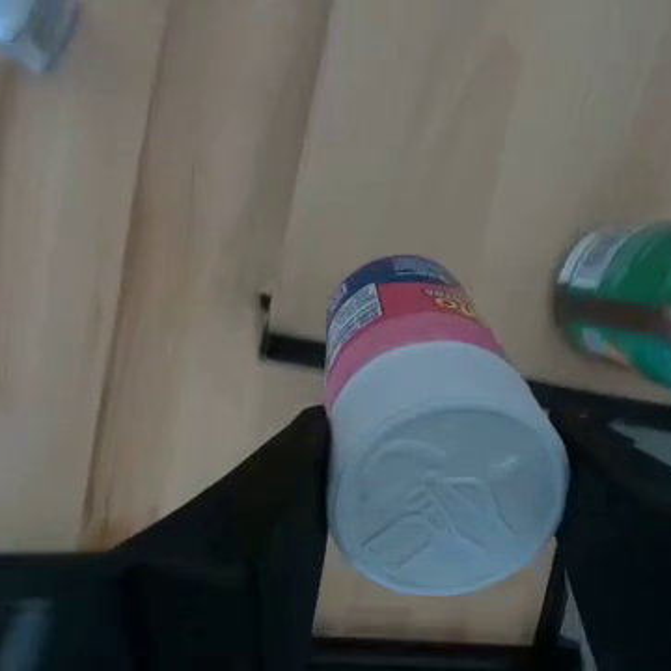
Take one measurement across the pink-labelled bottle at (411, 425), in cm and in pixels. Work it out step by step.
Real size ≈ 3.4 cm
Opposite edges: (331, 427), (551, 423)
Size in the image = sqrt((551 - 331)^2 + (427 - 423)^2) = 220 px
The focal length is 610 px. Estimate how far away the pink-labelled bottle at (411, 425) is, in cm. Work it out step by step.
Distance from the camera = focal length * real size / size in the image = 610 * 3.4 / 220 = 9.4 cm
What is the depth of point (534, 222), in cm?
26.8
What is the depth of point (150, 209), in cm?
36.4
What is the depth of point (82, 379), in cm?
36.9
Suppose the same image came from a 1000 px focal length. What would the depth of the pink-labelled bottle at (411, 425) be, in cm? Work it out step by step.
Distance from the camera = focal length * real size / size in the image = 1000 * 3.4 / 220 = 15.5 cm
